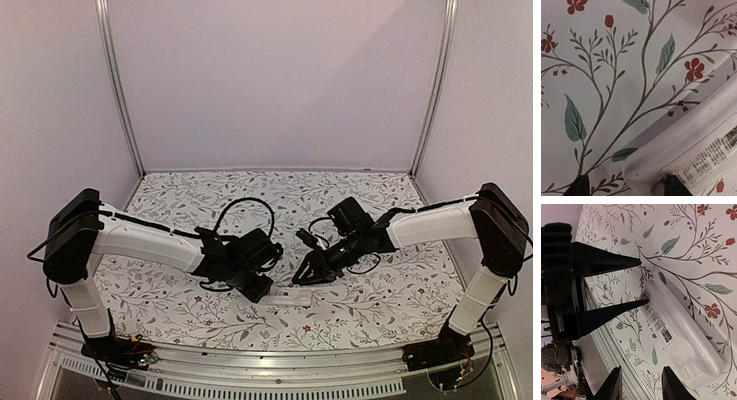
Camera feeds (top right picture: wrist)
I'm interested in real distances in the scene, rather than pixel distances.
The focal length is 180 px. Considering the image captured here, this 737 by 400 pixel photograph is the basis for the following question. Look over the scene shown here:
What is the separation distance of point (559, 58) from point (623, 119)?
60mm

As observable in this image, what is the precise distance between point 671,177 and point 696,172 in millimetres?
17

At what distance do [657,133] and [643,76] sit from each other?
38 mm

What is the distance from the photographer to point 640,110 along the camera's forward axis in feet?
0.39

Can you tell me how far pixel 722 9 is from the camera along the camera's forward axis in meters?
0.12

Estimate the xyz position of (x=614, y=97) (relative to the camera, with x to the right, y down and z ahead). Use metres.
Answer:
(-0.016, 0.000, 0.117)

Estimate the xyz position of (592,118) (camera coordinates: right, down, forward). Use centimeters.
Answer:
(-3.1, 1.4, 11.6)

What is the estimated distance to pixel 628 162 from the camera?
11.0cm

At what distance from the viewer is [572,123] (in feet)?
0.38

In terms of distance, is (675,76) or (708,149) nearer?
(708,149)

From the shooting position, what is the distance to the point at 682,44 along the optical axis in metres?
0.12

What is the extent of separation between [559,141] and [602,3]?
101 mm

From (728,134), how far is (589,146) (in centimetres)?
8.8

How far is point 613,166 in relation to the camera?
0.12 m

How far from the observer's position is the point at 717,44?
0.12m

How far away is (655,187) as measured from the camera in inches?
3.83

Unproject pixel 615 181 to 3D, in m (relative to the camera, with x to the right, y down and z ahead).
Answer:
(-0.015, 0.058, 0.118)

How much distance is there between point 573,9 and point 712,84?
0.367ft

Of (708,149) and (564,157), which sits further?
(564,157)

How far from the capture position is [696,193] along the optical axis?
0.336ft
